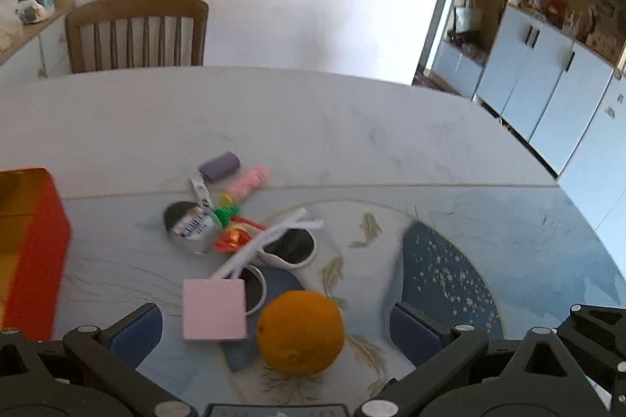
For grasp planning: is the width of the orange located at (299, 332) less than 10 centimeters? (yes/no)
yes
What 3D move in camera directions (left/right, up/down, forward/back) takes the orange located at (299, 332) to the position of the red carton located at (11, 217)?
left by 25.7 centimeters, up by 6.6 centimeters and forward by 6.6 centimeters
